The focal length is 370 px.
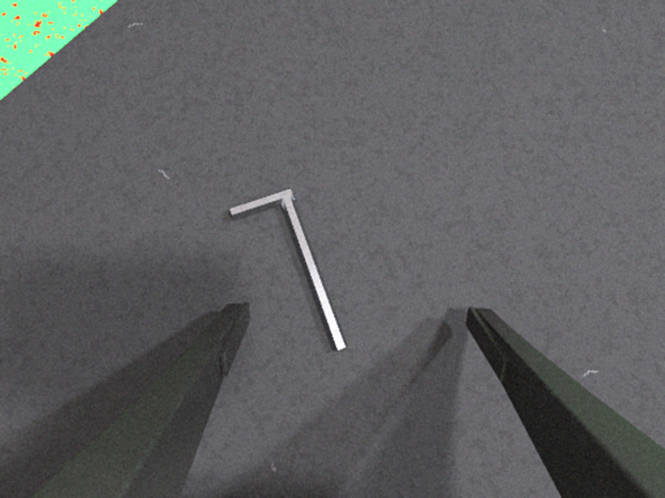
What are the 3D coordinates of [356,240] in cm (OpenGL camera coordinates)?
(1.1, 0.4, -16.3)

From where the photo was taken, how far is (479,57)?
0.19 metres

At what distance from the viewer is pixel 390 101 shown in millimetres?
178

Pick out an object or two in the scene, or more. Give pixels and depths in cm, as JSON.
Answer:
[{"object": "hex key", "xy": [304, 254], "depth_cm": 15.5}]

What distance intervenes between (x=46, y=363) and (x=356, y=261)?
13.1 cm

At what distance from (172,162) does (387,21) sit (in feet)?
0.42

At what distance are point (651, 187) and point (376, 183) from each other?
0.426 ft

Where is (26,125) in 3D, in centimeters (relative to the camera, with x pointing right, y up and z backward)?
(-13.8, 5.6, -16.8)

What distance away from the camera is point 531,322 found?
0.16 metres

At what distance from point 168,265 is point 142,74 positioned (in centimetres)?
9.4

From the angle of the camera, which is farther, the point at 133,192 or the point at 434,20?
the point at 434,20

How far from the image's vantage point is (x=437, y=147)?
174mm

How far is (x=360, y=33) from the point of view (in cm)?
18.6

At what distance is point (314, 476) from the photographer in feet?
0.47

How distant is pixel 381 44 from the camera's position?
0.18m

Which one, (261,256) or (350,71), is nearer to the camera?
(261,256)

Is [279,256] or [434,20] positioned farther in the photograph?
[434,20]

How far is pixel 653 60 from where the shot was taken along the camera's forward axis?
7.47 inches
